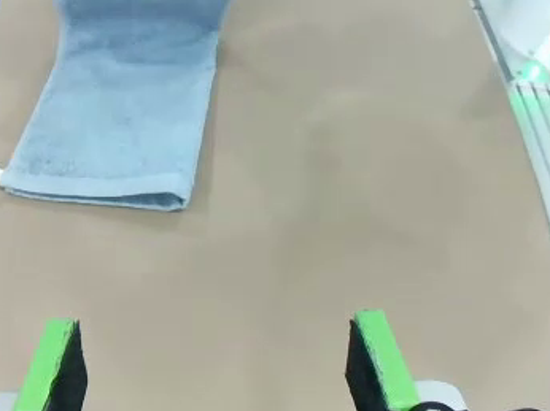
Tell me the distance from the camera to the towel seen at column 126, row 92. 543 mm
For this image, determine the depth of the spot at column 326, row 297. 446 mm
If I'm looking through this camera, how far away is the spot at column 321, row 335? 427 mm
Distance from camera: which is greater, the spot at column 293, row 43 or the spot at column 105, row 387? The spot at column 293, row 43
